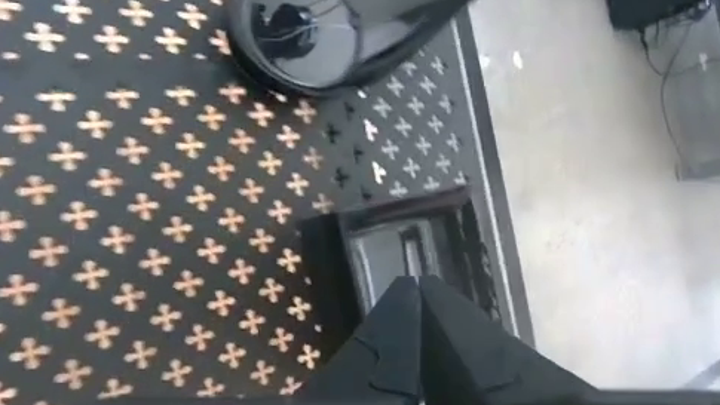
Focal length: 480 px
From the teardrop plate near [333, 18] to the square dish near [407, 247] it is 80 mm.
The point at [3, 180] appears at a camera distance of 121 mm.
Between the teardrop plate near [333, 18] and the point at [346, 358], the one closer to the camera is the point at [346, 358].
Looking at the point at [354, 344] and the square dish near [407, 247], the camera sits closer to the point at [354, 344].
The z-distance from the camera to the point at [339, 288] is 160 mm.
The depth of the point at [322, 140] is 168 mm.
The image puts the point at [679, 159] at a depth of 2216 mm.
From where the picture was taken, the point at [348, 330] is about 160 mm away.
